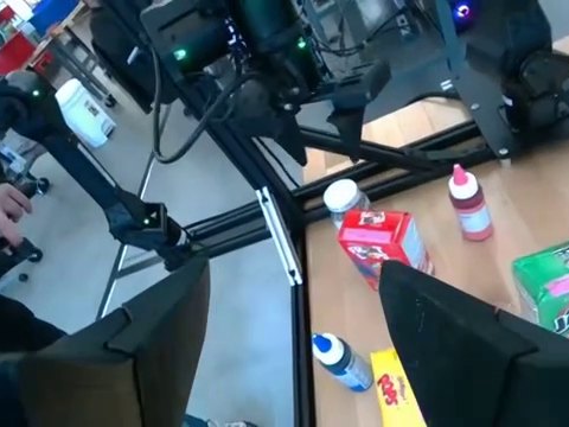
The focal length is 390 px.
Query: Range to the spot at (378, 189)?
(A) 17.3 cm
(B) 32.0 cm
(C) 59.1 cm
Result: (C) 59.1 cm
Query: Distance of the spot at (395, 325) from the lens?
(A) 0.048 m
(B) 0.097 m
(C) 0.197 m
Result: (B) 0.097 m
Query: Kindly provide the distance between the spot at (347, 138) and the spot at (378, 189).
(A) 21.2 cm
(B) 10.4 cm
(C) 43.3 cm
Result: (A) 21.2 cm
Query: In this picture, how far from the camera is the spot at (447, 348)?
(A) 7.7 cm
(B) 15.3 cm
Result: (A) 7.7 cm
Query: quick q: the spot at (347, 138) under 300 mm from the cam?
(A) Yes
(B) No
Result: (B) No
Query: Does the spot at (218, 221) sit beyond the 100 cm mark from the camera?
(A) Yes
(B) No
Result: (B) No
